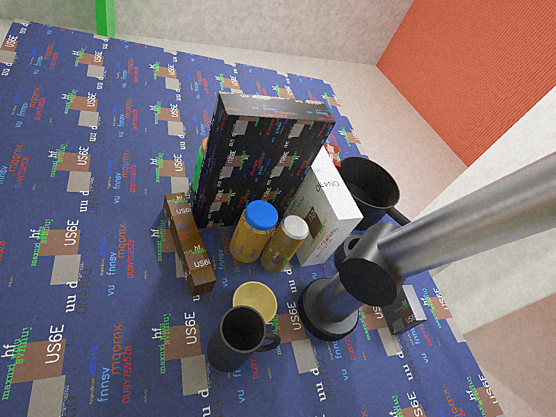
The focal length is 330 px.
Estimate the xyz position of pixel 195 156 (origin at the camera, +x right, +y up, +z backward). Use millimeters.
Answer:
(-198, 125, -803)

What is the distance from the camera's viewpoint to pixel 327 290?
0.59 meters

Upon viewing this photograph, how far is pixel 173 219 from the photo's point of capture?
0.62 meters

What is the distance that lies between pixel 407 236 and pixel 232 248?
0.34m

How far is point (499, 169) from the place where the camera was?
4.838 feet

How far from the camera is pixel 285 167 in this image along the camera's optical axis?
1.999 feet

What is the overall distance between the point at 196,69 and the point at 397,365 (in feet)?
3.15

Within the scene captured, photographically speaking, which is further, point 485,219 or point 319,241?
point 319,241

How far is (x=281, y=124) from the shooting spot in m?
0.52

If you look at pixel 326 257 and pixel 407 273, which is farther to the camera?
pixel 326 257

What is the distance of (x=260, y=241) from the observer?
23.95 inches

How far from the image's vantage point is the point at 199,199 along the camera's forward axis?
2.100 feet

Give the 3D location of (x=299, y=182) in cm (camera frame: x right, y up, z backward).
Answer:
(4.4, 5.2, -66.3)

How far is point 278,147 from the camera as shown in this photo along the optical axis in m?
0.56

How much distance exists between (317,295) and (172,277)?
270 millimetres

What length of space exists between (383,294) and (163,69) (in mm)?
874

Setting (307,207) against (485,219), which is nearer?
(485,219)
